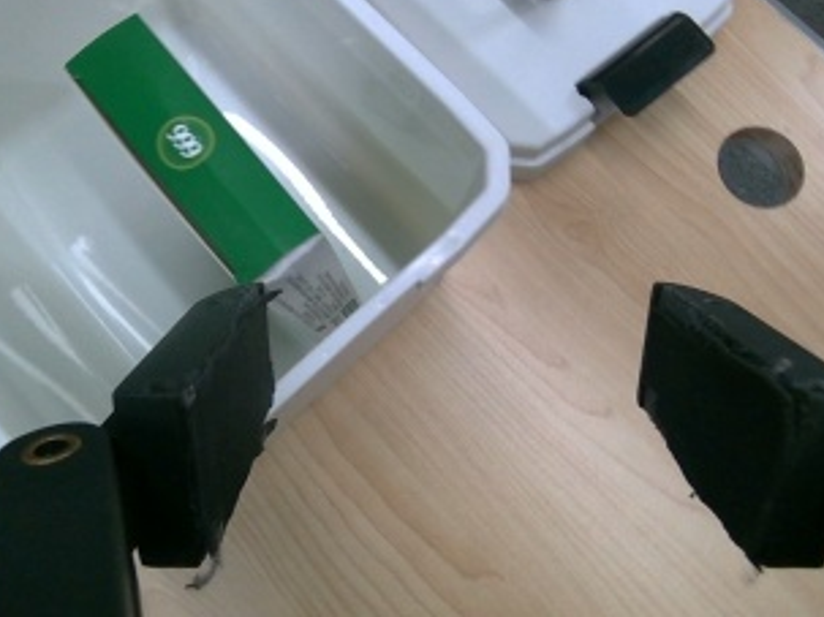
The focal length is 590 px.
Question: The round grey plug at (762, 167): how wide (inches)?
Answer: 1.9 inches.

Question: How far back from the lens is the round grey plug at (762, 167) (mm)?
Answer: 330 millimetres.

